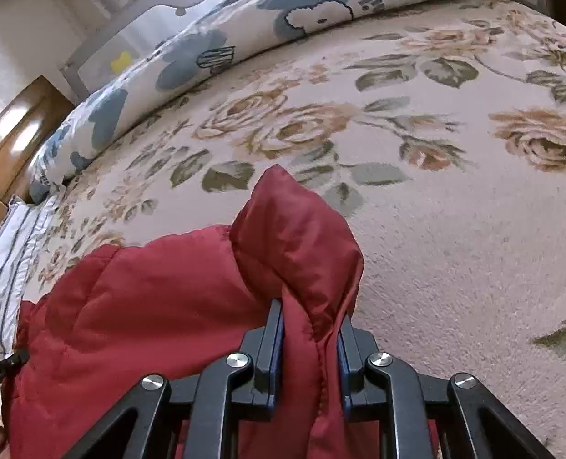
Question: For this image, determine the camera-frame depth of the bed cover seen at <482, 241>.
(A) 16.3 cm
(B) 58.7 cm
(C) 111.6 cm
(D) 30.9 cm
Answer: A

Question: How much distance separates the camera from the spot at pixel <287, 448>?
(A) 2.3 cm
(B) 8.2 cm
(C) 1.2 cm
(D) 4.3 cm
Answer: B

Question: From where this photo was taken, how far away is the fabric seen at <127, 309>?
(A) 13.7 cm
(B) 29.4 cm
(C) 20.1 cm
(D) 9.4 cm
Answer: A

